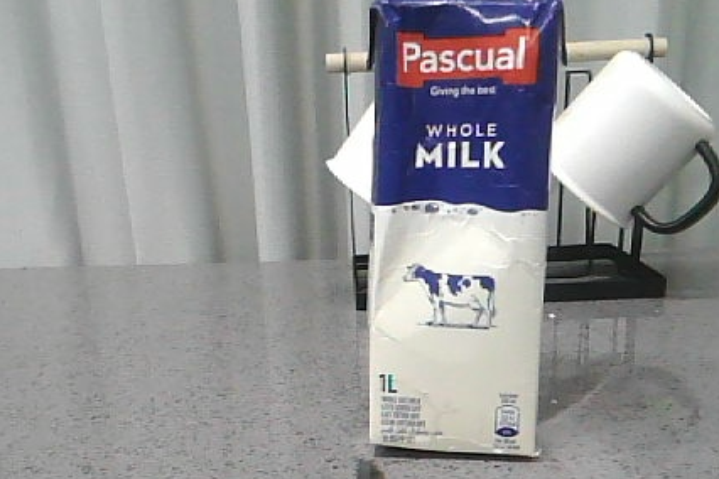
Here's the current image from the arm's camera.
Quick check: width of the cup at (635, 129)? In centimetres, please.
11.4 cm
